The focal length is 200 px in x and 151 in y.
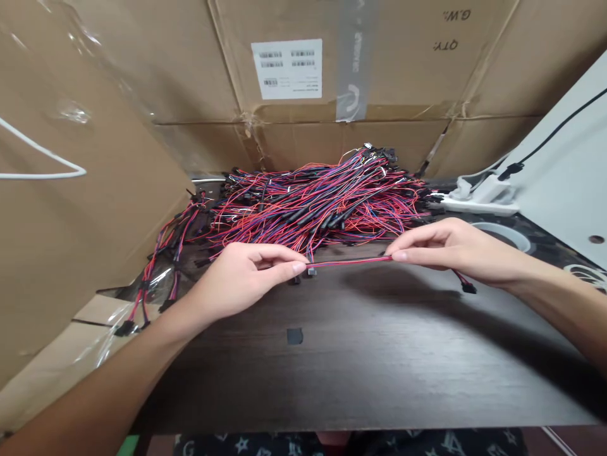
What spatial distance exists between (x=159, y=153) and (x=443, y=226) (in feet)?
1.55

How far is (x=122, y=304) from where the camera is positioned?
0.27m

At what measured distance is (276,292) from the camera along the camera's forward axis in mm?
272

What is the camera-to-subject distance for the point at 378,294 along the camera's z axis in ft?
0.85

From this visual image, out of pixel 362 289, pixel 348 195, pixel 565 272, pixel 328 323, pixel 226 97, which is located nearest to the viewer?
pixel 565 272

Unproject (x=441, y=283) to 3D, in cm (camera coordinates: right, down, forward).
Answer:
(18.7, 10.0, 26.3)

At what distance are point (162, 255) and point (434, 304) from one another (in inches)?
16.13

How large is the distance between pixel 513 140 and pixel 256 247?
549 mm

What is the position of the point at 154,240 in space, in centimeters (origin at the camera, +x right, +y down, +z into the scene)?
(-25.0, 2.7, 34.5)

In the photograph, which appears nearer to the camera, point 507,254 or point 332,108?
point 507,254

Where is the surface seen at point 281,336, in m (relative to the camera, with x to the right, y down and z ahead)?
(-0.024, 0.162, 0.225)

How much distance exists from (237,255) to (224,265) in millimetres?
15

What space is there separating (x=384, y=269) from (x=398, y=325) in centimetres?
9.2

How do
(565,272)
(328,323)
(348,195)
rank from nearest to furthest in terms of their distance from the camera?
(565,272) < (328,323) < (348,195)

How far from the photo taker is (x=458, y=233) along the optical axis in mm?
180

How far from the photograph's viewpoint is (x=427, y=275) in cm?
27.4

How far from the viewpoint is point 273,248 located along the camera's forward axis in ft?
0.64

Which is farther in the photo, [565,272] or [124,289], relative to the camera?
[124,289]

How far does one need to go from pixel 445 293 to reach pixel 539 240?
0.20 m

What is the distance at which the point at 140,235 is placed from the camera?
31.8cm

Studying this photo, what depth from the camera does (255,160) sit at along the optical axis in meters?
0.46

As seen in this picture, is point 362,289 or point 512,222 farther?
point 512,222

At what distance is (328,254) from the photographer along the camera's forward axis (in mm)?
317
